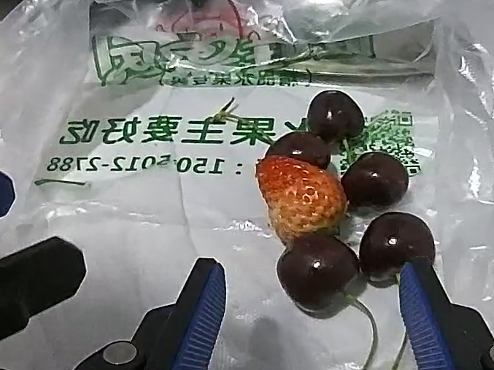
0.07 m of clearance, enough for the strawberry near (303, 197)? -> yes
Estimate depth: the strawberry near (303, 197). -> 0.167 m
